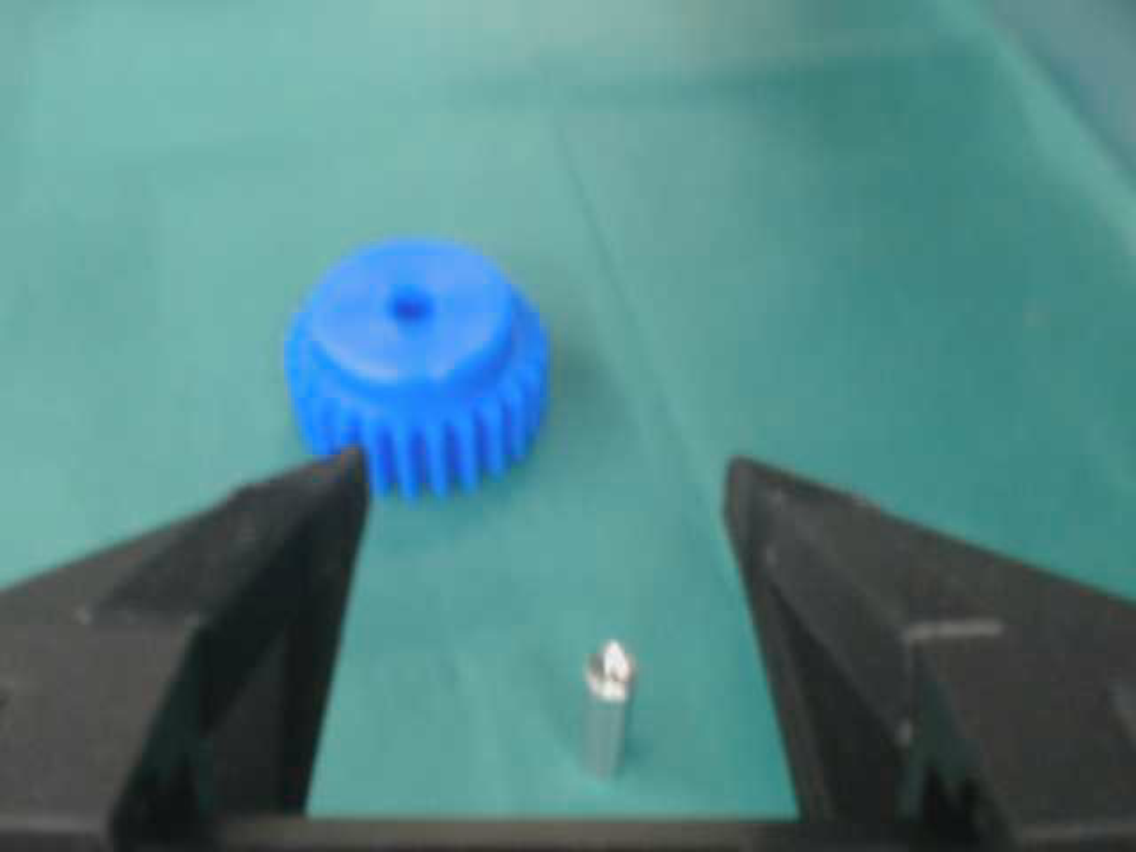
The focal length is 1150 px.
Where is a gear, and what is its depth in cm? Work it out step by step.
Position in the image: (416, 364)
Opposite edges: (284, 367), (547, 367)
Apparent span = 547 - 284 = 263 px
True span ≈ 7.9 cm
Depth = focal length × true span / apparent span = 1150 × 7.9 / 263 = 34.5 cm
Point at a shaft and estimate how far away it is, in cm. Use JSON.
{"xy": [606, 709], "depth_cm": 26.5}
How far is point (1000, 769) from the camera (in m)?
0.084
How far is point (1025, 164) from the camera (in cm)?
46.0
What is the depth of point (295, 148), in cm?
45.9
